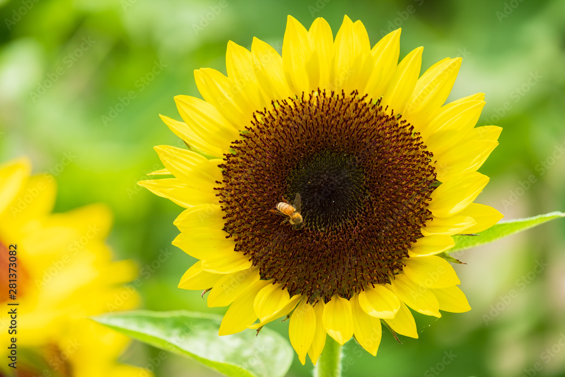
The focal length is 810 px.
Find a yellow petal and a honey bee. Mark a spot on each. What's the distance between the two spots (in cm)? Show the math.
Yellow petal: pixel (296, 56), depth ≈ 32.9 cm
Honey bee: pixel (291, 212), depth ≈ 33.2 cm
Offset in the image plane ≈ 6.3 cm
Depth offset = 33.2 − 32.9 = 0.3 cm
Straight-line distance = √(offset in the image plane² + depth offset²) = √(6.3² + 0.3²) = 6.3 cm
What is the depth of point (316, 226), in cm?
34.1
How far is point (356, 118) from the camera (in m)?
0.342
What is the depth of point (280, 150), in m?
0.347
